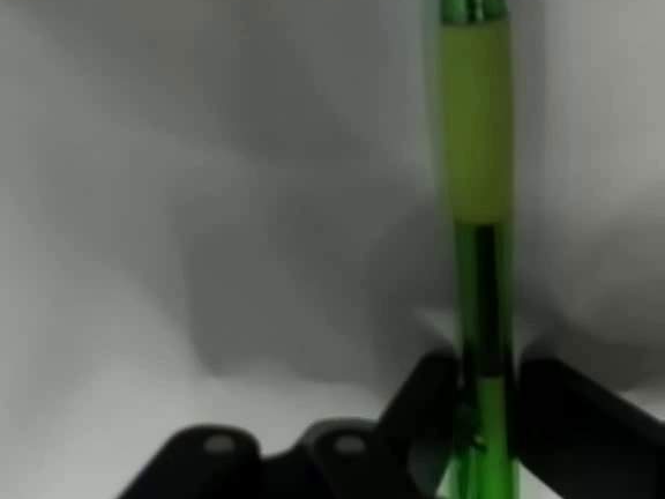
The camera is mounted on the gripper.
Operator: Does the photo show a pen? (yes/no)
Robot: yes
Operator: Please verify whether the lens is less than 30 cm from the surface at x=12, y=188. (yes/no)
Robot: yes
